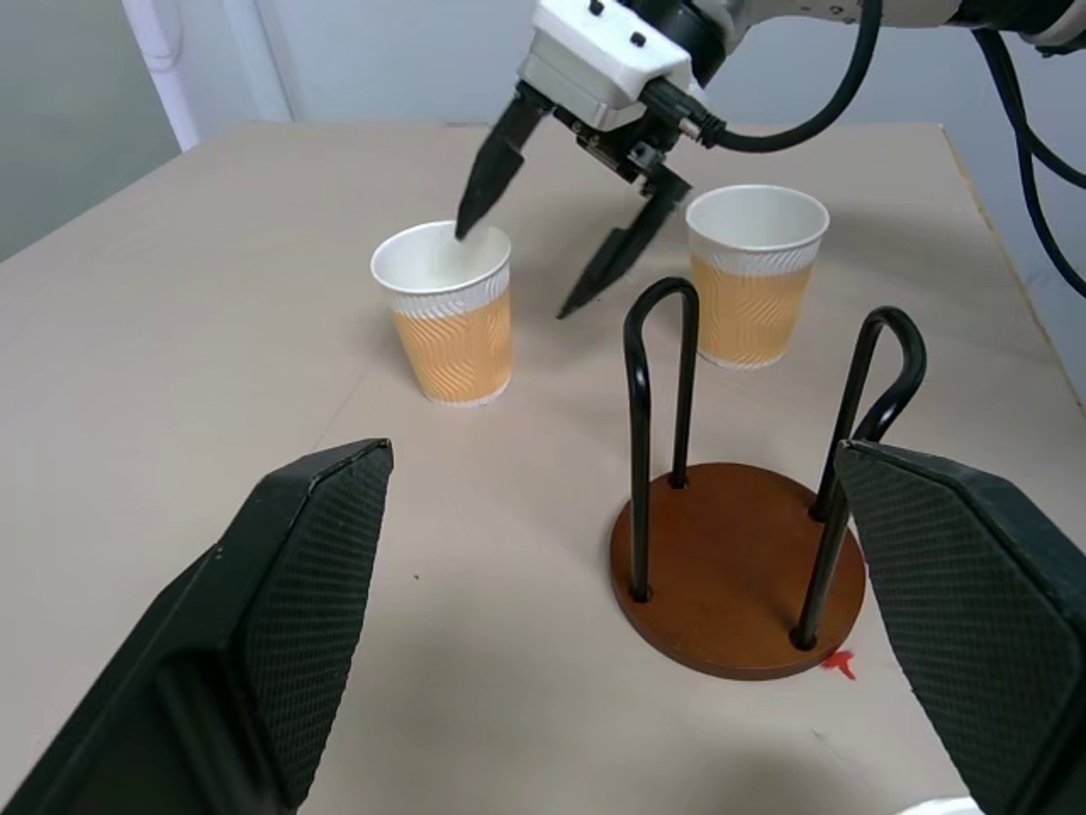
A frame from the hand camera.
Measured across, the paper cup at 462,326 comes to 2.5 in.
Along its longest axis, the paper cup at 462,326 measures 4.1 in.
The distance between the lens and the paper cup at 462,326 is 14.1 in.
